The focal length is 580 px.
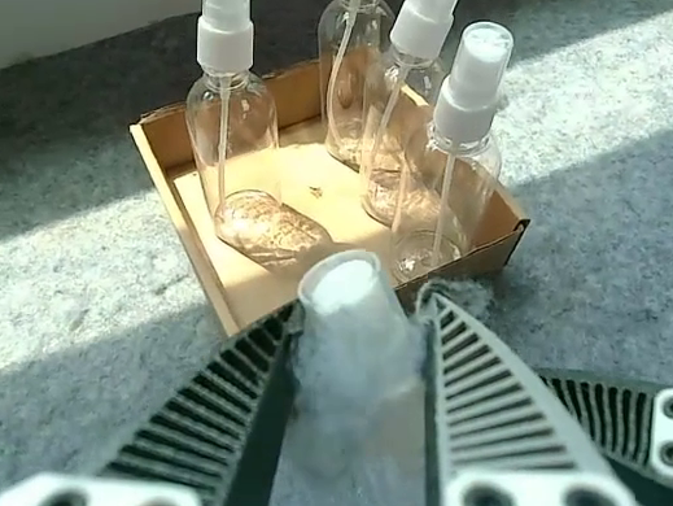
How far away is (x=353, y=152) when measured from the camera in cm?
33.5

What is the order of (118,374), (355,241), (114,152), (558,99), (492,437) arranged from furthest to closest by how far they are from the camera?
1. (558,99)
2. (114,152)
3. (355,241)
4. (118,374)
5. (492,437)

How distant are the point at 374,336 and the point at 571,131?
0.276m

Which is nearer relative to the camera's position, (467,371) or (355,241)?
(467,371)

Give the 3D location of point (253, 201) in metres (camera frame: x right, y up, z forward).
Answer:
(-0.044, 0.027, 0.306)

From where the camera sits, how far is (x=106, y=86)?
1.191 ft

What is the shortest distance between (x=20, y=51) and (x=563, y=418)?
1.395 ft

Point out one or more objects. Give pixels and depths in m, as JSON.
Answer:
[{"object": "cardboard box", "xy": [169, 161], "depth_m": 0.328}]

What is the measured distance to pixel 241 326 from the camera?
278 millimetres

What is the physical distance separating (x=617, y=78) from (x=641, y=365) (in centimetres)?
19.2

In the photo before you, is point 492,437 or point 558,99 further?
point 558,99

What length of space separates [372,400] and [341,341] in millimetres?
13

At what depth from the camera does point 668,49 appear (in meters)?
0.385

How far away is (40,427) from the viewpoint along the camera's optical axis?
255 mm

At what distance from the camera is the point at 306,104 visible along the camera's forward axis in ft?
1.148

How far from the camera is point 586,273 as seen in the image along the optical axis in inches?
11.68

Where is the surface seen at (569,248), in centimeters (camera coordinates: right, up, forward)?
(12.0, 0.2, 30.4)

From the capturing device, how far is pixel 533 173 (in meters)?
0.330
